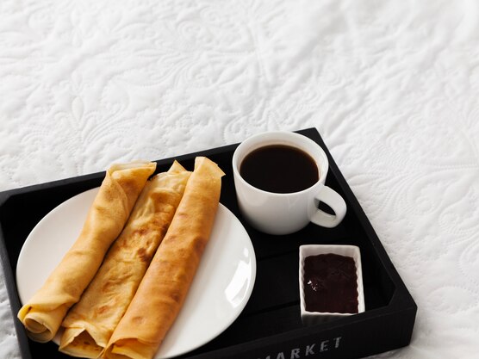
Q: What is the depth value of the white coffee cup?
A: 36 in
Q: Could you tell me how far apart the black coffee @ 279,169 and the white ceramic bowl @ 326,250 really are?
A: 3 in
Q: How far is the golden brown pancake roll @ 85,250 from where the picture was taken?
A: 34 in
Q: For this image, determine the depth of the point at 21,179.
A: 41 in
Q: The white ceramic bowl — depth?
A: 35 in
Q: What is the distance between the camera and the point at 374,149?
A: 43 in
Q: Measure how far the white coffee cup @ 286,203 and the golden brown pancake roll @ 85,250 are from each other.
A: 7 in
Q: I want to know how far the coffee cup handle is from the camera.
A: 36 in
